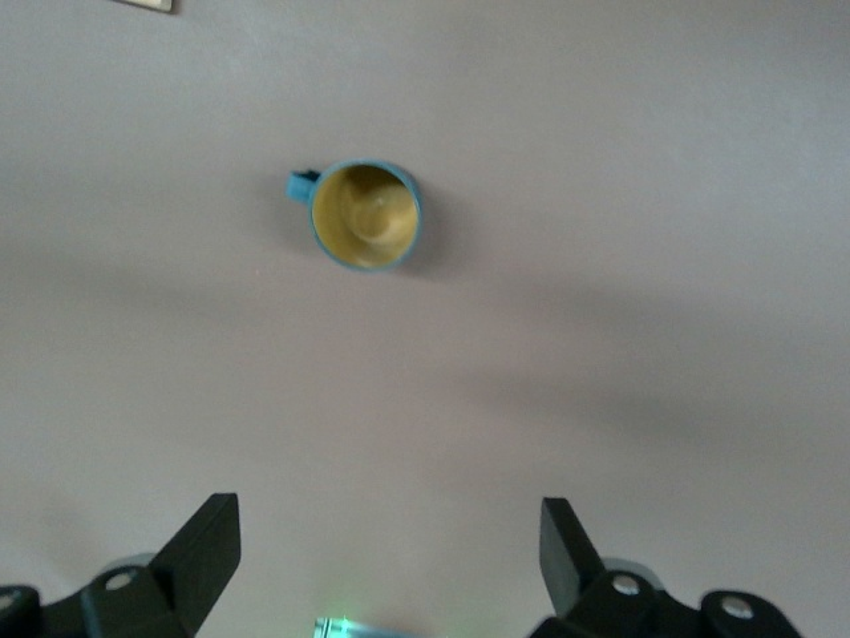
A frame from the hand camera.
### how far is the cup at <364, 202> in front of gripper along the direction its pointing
approximately 12.6 inches

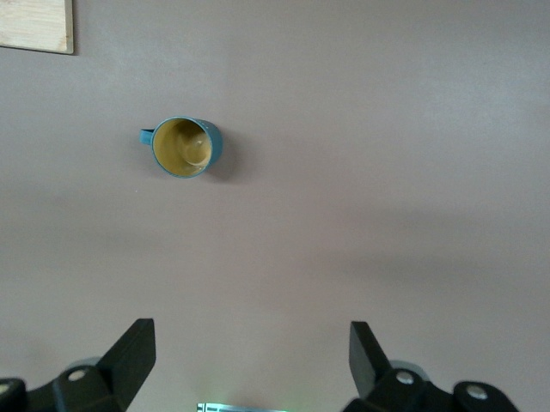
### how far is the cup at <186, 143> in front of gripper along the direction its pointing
approximately 15.2 inches

